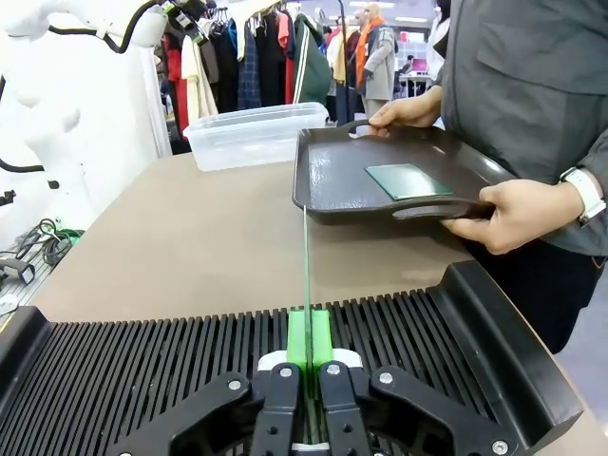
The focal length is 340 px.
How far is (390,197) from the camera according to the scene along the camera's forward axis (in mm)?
408

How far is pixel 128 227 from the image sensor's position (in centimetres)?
54.1

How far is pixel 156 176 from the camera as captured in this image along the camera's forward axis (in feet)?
2.590

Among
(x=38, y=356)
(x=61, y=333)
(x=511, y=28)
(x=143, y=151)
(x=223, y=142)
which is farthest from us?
(x=143, y=151)

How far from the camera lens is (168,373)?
242 mm

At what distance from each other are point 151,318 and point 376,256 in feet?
0.862

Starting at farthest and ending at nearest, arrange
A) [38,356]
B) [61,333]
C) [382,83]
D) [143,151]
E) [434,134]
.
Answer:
[382,83]
[143,151]
[434,134]
[61,333]
[38,356]

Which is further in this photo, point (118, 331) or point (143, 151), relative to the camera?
point (143, 151)

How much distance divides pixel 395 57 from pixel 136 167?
2619 millimetres

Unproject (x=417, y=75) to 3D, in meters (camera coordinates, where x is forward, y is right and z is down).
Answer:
(6.963, 2.581, -3.677)

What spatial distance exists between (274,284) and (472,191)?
27.6 centimetres

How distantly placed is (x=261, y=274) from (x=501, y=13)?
1.492ft

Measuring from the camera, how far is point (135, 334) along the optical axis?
284 millimetres

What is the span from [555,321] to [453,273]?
0.908ft

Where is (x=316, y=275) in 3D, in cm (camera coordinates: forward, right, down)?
(37.6, 1.3, 4.4)

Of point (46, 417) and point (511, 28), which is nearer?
point (46, 417)

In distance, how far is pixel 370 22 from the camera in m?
2.809

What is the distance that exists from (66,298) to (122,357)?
0.610 feet

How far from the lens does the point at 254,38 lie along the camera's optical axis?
167.3 cm

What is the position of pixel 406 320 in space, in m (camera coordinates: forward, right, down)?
(0.277, 0.086, 0.072)

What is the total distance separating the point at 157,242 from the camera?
482 millimetres

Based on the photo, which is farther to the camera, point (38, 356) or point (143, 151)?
point (143, 151)

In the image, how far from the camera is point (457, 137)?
1.758ft
